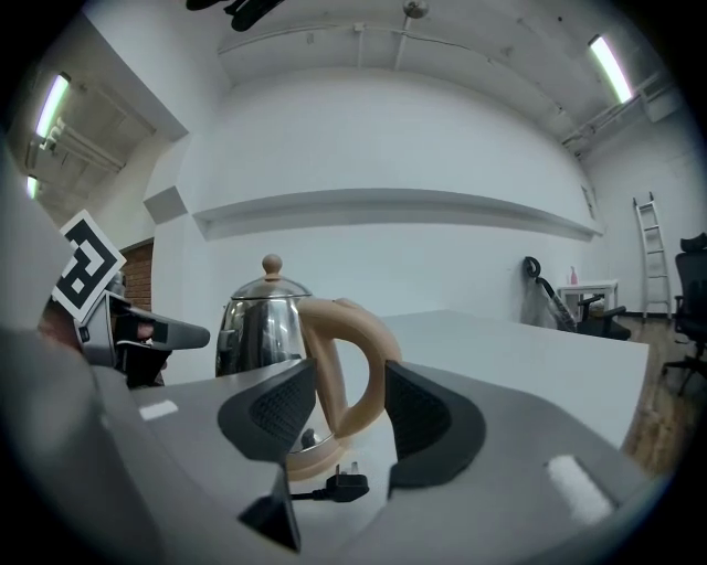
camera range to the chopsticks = no chopsticks in view
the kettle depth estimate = 138 mm
